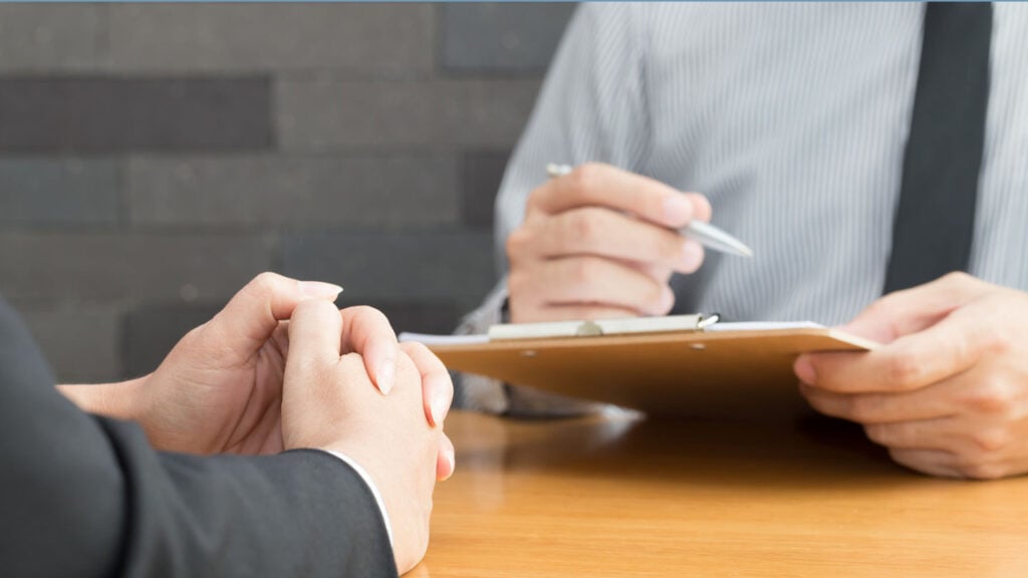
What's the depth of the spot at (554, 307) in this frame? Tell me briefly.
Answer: The spot at (554, 307) sits about 107.9 cm away.
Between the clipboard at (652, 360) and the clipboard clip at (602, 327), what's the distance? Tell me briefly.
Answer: Roughly 3.8 cm.
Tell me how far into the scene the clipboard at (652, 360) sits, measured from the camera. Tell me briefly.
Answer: Close to 84.1 cm.
